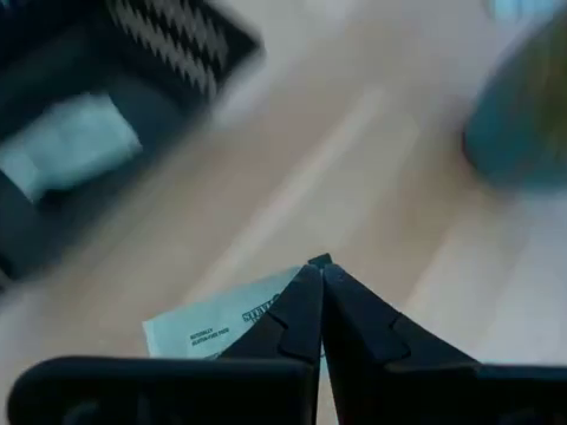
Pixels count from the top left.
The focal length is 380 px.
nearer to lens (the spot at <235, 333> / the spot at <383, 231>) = spot at <235, 333>
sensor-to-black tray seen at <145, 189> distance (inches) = 7.7
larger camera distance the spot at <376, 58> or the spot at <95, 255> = spot at <376, 58>
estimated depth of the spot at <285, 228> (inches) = 8.3
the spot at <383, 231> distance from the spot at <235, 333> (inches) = 4.1
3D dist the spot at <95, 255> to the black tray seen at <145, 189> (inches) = 1.6
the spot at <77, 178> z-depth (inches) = 7.0
